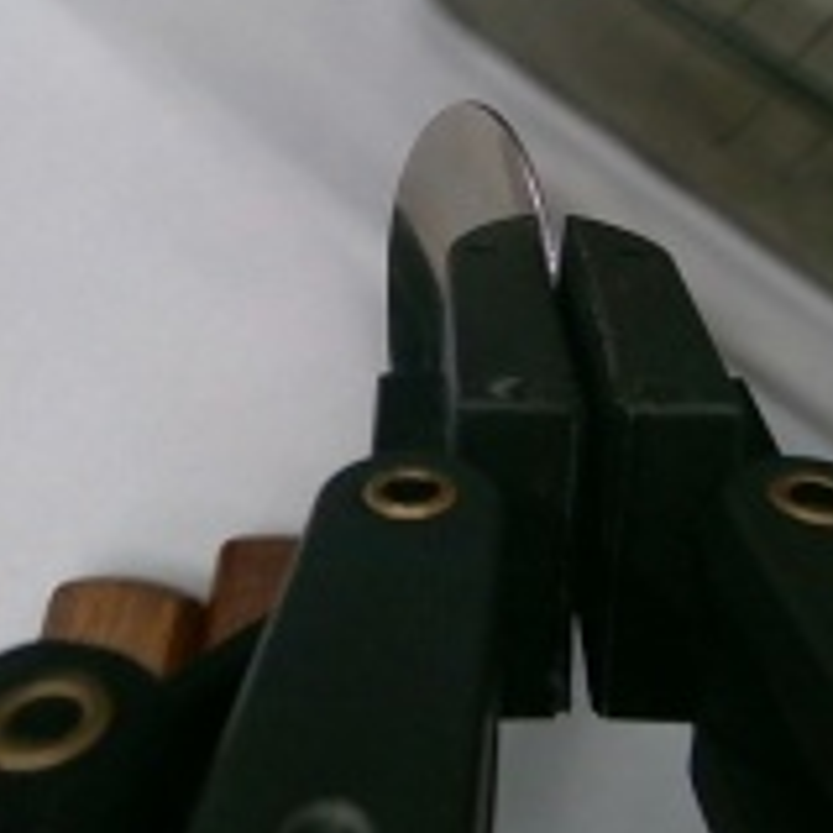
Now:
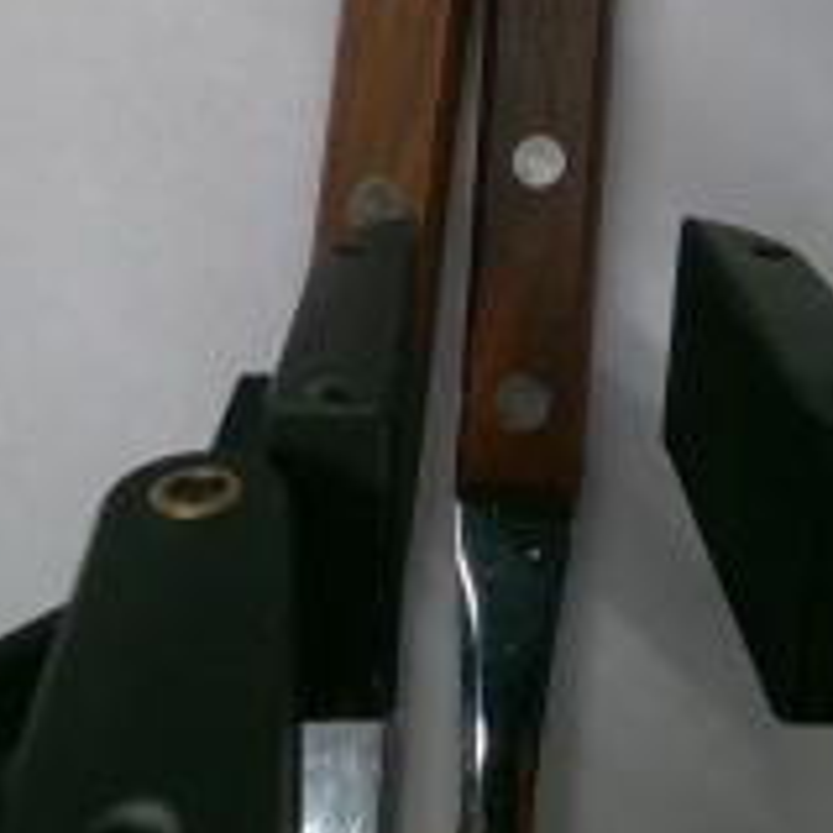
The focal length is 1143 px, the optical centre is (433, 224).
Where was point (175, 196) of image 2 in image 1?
out of view
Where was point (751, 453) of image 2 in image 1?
on the gripper
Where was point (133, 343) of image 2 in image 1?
out of view
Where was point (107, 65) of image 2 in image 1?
out of view
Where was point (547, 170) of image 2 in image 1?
out of view
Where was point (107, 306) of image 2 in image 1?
out of view
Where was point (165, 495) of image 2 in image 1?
on the gripper
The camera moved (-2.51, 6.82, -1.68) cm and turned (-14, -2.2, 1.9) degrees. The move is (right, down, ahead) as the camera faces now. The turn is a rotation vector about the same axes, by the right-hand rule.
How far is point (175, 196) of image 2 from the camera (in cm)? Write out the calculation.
In image 1: out of view, so can't triangulate
Depth: about 13.7 cm
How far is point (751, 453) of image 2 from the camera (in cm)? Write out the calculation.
In image 1: it moves with the camera, so can't triangulate
Depth: about 8.2 cm
